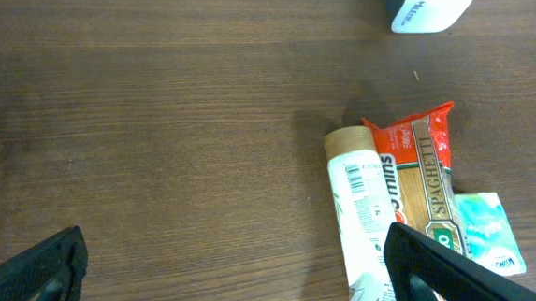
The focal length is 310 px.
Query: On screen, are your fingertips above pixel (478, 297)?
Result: Yes
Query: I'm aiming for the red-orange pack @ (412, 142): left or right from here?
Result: Right
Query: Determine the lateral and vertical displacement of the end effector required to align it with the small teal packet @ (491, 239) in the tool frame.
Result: Right by 9.4 inches, down by 5.6 inches
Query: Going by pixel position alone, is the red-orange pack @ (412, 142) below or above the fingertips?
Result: Above
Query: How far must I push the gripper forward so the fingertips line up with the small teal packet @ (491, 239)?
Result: Roughly 5.5 inches
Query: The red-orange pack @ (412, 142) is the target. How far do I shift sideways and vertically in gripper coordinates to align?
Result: Right by 6.7 inches, down by 2.5 inches
